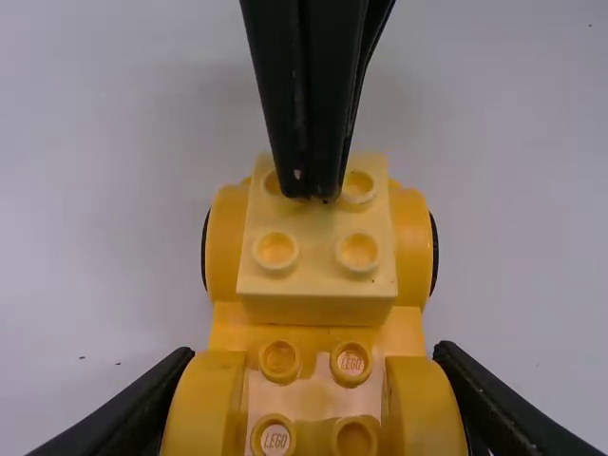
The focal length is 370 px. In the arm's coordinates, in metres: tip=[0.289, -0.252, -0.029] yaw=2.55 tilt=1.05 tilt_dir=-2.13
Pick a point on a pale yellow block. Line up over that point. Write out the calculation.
Pale yellow block: pixel (318, 294)
Going straight down, the gripper lands at: (314, 366)
Offset right in the image: about 0.003 m
Offset up in the image: about 0.006 m
Image right, in the arm's axes = (cos(yaw), sin(yaw)) = (cos(2.55), sin(2.55)) = (-0.830, 0.558)
Image up, in the arm's axes = (-sin(yaw), cos(yaw)) = (-0.558, -0.830)
Move = offset right * image right + offset up * image up = 0.003 * (-0.830, 0.558) + 0.006 * (-0.558, -0.830) = (-0.006, -0.003) m
Goal = tip + move = (0.289, -0.252) + (-0.006, -0.003) = (0.283, -0.255) m
Distance to move = sqrt((-0.006)^2 + (-0.003)^2) = 0.007 m
Lined up to begin with (within 0.02 m)? 0.007 < 0.02, so yes
